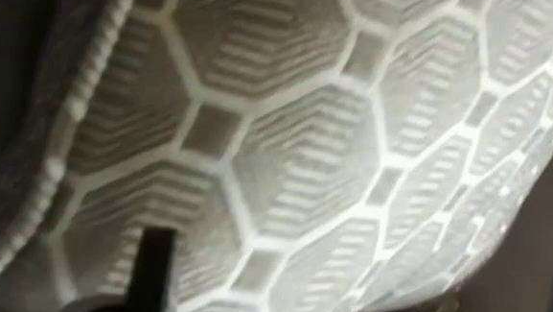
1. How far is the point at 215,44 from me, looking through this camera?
18.1 cm
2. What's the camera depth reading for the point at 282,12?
18.6 cm
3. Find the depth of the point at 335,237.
21.4 cm
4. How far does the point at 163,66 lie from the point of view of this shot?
17.8 cm
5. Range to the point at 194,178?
18.1 cm
